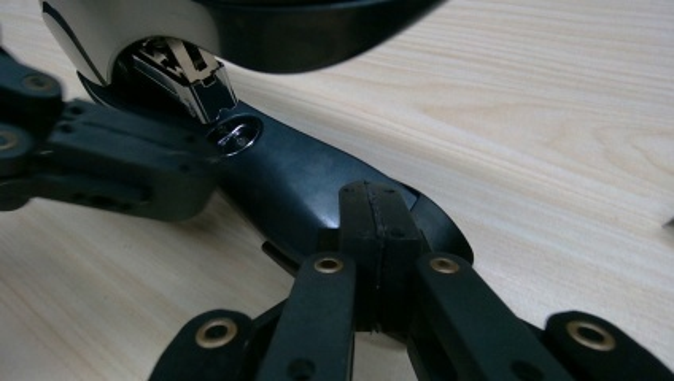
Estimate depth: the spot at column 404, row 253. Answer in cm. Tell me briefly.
The spot at column 404, row 253 sits about 7.4 centimetres away.
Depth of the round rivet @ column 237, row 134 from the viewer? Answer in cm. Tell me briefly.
About 14.7 centimetres from the camera.
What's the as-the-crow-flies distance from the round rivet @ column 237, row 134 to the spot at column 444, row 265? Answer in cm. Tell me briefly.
Best guess: 10.7 centimetres.
